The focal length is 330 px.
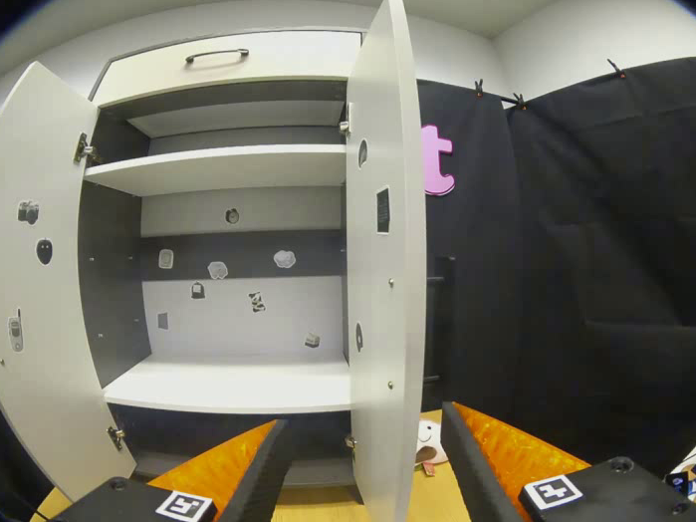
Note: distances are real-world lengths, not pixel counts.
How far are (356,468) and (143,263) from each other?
0.68 metres

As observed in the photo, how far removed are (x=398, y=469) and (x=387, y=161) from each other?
1.035ft

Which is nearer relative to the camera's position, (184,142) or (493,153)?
(184,142)

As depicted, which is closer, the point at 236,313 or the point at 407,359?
the point at 407,359

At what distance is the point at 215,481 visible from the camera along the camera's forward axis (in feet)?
0.25

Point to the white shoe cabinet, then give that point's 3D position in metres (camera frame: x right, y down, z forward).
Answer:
(236,166), at (-0.192, -0.186, 0.505)

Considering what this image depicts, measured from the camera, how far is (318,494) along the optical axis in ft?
1.76

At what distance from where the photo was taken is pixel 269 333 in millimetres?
731

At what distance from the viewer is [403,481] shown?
231 mm

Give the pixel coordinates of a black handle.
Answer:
(216, 54)

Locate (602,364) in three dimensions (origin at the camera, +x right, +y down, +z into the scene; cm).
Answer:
(84.5, 36.7, 74.9)

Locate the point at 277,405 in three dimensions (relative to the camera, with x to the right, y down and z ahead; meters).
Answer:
(-0.120, 0.270, 0.469)

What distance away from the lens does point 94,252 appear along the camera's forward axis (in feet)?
1.45

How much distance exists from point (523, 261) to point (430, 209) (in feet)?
1.46

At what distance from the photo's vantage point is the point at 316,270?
0.76 metres

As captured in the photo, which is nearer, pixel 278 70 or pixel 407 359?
pixel 407 359

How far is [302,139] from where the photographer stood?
717 mm

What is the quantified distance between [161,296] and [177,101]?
49.5 centimetres

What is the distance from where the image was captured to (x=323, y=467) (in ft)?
1.71
